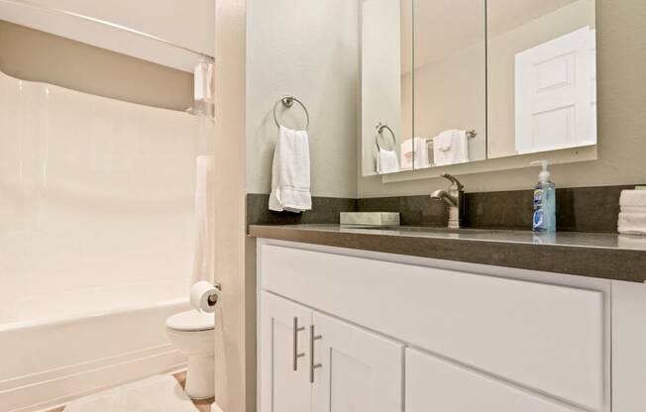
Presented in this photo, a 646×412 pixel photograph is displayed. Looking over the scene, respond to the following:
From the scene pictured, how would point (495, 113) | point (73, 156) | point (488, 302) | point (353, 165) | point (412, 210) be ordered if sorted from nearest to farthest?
point (488, 302)
point (495, 113)
point (412, 210)
point (353, 165)
point (73, 156)

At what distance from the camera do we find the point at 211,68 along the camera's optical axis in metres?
2.13

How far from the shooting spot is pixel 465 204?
122 centimetres

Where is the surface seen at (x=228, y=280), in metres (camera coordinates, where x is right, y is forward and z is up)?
(-0.42, 1.46, -0.33)

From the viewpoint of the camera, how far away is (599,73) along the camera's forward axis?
926 mm

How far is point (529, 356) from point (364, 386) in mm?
426

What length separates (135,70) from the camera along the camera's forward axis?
2.87 meters

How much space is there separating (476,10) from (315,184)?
927 mm

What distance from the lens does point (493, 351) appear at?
569mm

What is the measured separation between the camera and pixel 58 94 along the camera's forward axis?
2465 millimetres

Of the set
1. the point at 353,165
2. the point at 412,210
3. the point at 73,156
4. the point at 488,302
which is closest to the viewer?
the point at 488,302

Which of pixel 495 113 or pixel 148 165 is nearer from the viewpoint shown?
pixel 495 113

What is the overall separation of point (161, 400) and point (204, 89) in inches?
72.6

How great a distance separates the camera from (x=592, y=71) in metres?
0.93

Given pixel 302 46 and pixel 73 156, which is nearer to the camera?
pixel 302 46

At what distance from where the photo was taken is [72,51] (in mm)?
2570

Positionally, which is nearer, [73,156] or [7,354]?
[7,354]

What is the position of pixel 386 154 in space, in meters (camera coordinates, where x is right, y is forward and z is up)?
(0.30, 1.53, 0.24)

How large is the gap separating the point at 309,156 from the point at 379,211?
0.42 meters

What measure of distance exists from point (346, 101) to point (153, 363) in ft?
6.27

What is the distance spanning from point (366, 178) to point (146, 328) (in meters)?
1.58

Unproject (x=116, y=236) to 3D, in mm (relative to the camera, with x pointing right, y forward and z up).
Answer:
(-1713, 2742, -251)

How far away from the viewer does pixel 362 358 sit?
82cm
